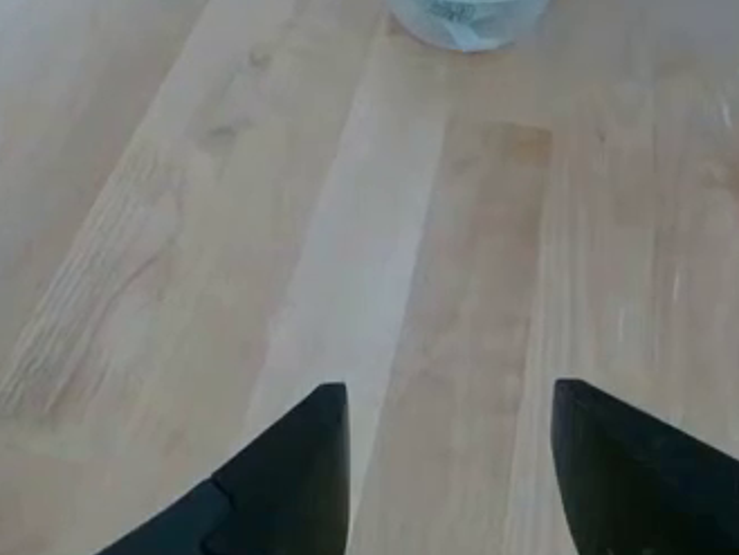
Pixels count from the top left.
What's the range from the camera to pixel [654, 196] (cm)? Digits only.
31.2

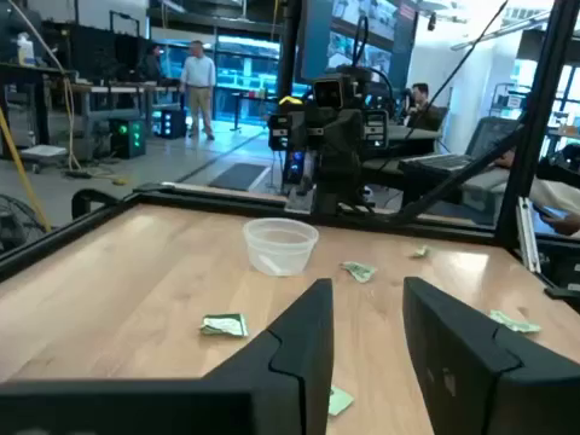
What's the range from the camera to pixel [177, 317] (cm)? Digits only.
43.0

